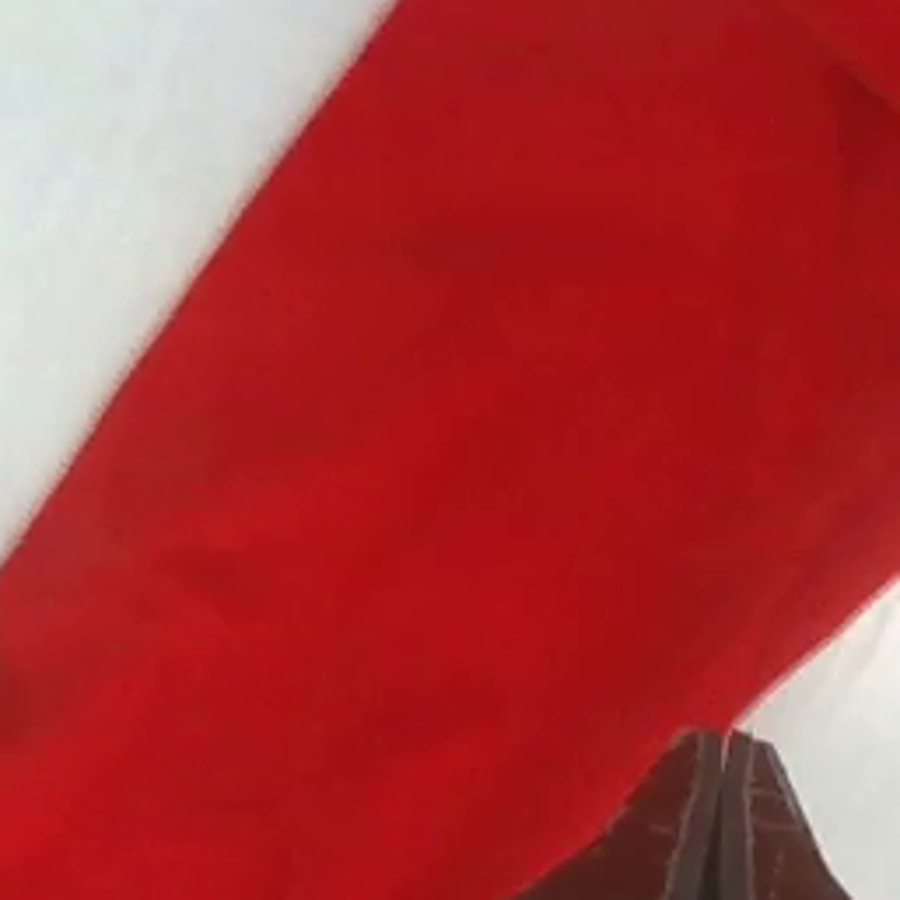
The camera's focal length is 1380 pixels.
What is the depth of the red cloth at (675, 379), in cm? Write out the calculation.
Physical size: about 17.4 cm
Edge pixels: (359, 60), (876, 582)
Apparent size = sqrt((876 - 359)^2 + (582 - 60)^2) = 735 px
Distance = focal length * physical size / apparent size = 1380 * 17.4 / 735 = 32.7 cm
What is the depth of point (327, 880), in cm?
33.8
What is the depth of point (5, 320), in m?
0.315
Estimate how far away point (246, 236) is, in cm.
31.1
